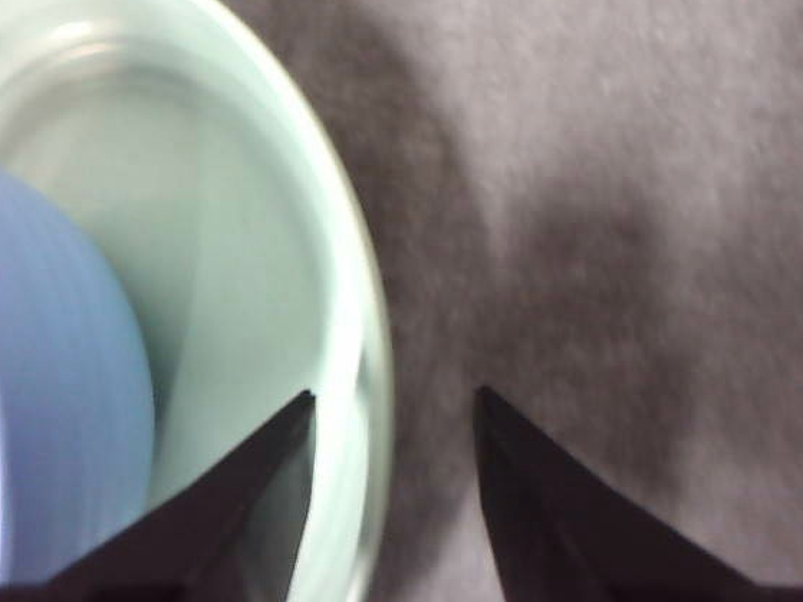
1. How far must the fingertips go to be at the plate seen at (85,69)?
approx 12.1cm
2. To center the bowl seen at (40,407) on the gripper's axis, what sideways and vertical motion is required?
Jog 5.9cm to the left and 0.9cm up.
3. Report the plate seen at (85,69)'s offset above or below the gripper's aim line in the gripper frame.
Move 5.6cm up.
